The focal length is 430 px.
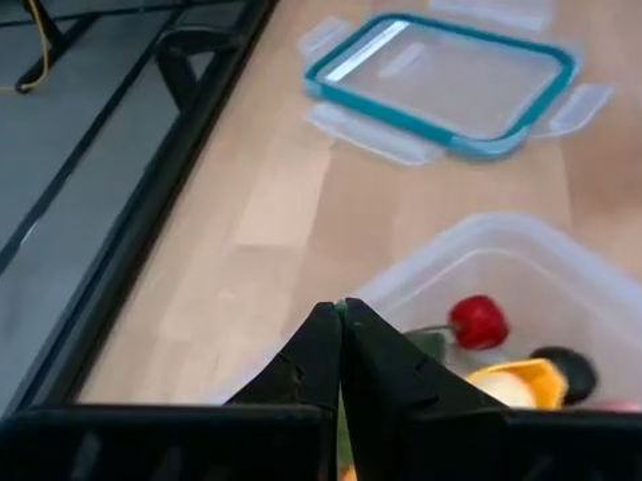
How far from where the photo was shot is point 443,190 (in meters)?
0.261

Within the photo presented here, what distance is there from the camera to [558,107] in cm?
27.9

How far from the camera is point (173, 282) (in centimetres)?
25.0

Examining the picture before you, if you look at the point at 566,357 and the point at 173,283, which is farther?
the point at 173,283

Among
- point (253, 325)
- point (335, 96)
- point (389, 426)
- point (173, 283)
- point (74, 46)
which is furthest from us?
point (74, 46)

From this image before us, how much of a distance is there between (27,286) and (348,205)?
1494mm

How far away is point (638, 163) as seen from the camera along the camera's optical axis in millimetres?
251

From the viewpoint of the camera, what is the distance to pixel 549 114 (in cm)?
27.6

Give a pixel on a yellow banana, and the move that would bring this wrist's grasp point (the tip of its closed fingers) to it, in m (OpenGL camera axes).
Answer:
(519, 385), offset (0.067, -0.032, -0.049)

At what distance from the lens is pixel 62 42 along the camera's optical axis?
231.6 cm

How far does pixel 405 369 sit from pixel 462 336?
13.1cm

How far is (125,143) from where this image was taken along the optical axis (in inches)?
68.83

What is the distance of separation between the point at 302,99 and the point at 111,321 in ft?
0.691

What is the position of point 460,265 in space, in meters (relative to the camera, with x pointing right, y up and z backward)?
(0.059, -0.011, -0.186)

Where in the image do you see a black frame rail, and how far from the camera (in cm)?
[157, 174], 28.8 cm

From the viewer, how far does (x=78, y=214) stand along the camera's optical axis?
5.039 feet

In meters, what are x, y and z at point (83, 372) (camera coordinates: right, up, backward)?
(-0.125, -0.069, -0.220)

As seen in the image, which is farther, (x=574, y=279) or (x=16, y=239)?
(x=16, y=239)

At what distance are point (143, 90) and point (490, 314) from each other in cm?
213.6
